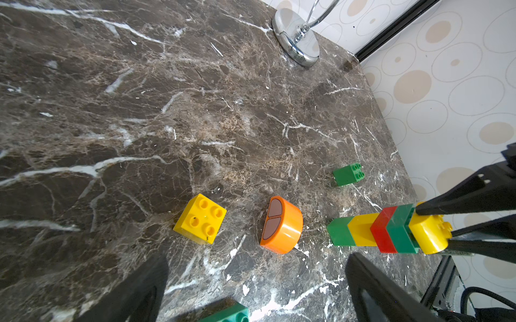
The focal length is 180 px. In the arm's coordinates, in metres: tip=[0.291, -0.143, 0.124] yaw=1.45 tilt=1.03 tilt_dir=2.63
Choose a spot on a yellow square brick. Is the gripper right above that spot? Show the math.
Yellow square brick: at (199, 219)
Where the gripper would land: (194, 258)
Offset right in the picture ≈ -0.012 m (measured in the arm's xy plane; from this camera angle, the point appears right of the landing spot)
Offset up in the picture ≈ 0.030 m
Picture right, in the arm's axes = (cos(yaw), sin(yaw)) = (cos(1.45), sin(1.45)) = (0.121, 0.993)
Picture up, in the arm's axes = (-sin(yaw), cos(yaw)) = (-0.993, 0.121)
Move = offset right × picture right + offset up × picture up = -0.012 × (0.121, 0.993) + 0.030 × (-0.993, 0.121) = (-0.031, -0.008) m
Target = tip + move = (0.291, -0.143) + (-0.031, -0.008) = (0.260, -0.151) m
Distance to move = √((-0.031)² + (-0.008)²) = 0.032 m
Lined up (within 0.02 m)? 0.032 ≥ 0.02, so no
